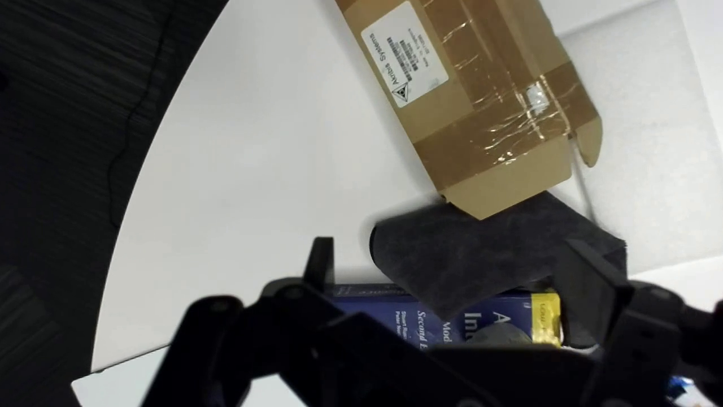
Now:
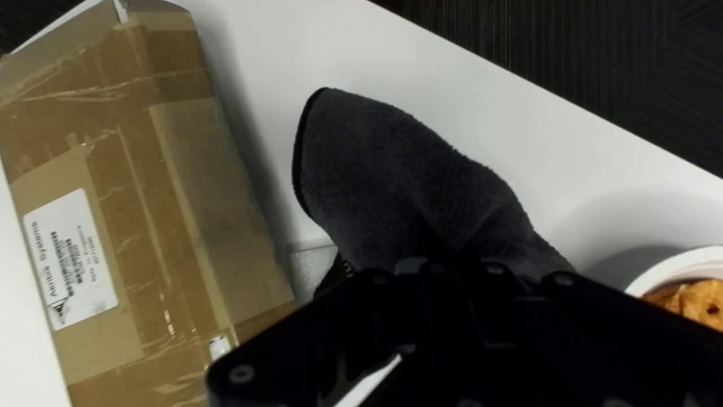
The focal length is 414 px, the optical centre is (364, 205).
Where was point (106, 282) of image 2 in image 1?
[437, 65]
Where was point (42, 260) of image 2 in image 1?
[382, 60]
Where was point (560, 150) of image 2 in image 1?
out of view
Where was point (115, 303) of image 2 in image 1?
[446, 78]
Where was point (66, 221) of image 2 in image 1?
[398, 27]
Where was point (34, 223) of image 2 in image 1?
[371, 34]
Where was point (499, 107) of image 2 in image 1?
out of view
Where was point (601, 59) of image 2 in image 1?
out of view
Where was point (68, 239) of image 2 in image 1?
[401, 41]
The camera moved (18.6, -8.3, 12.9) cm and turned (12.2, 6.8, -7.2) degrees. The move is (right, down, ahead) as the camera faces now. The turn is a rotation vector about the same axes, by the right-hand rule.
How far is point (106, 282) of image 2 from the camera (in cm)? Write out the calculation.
In image 1: (437, 65)
Lens distortion: small
Corrected for the turn = (437, 65) rotated by (-12.2, -6.8, 7.2) degrees = (396, 166)
Parallax in x = 396 - 106 = 290 px
Pixels from centre = 396 - 364 = 32 px
Depth = (focal length · move right - pixels from centre · move ahead) / parallax = (414 · 18.6 - 32 · 12.9) / 290 = (7700.4 - 412.8) / 290 = 7287.6 / 290 = 25.1 cm
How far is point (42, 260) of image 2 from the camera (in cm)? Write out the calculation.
In image 1: (382, 60)
Lens distortion: small
Corrected for the turn = (382, 60) rotated by (-12.2, -6.8, 7.2) degrees = (345, 153)
Parallax in x = 345 - 42 = 303 px
Pixels from centre = 345 - 364 = -19 px
Depth = (focal length · move right - pixels from centre · move ahead) / parallax = (414 · 18.6 - (-19) · 12.9) / 303 = (7700.4 - (-245.1)) / 303 = 7945.5 / 303 = 26.2 cm
